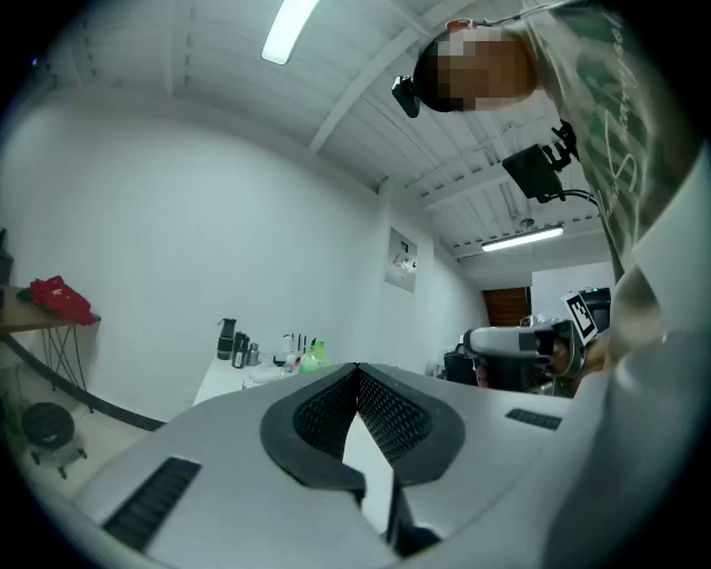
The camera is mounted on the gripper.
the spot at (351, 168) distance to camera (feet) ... 5.9
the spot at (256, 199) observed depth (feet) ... 3.8
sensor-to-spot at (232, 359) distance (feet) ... 2.5
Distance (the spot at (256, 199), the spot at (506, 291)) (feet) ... 17.9
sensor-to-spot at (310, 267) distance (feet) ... 4.5
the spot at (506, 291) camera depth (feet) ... 11.8
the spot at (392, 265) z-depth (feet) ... 5.4
